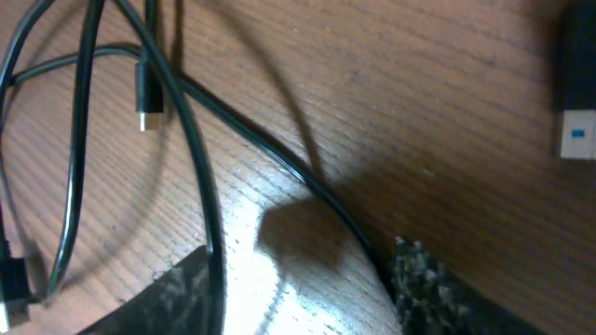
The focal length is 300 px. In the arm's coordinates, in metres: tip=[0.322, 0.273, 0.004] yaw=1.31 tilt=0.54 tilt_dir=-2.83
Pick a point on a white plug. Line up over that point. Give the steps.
White plug: at (578, 134)
Spot straight below the gripper: (307, 264)
Error right in the image ≈ 0.077 m
Error up in the image ≈ 0.043 m
Image right, in the arm's axes = (cos(yaw), sin(yaw)) = (cos(1.31), sin(1.31)) = (0.258, 0.966)
Image up, in the arm's axes = (-sin(yaw), cos(yaw)) = (-0.966, 0.258)
Move = error right * image right + error up * image up = 0.077 * (0.258, 0.966) + 0.043 * (-0.966, 0.258) = (-0.022, 0.085) m
New position = tip + move = (0.322, 0.273) + (-0.022, 0.085) = (0.300, 0.358) m
Distance to move = sqrt((-0.022)^2 + 0.085^2) = 0.088 m
Lined up to begin with (within 0.02 m)? 0.088 >= 0.02, so no
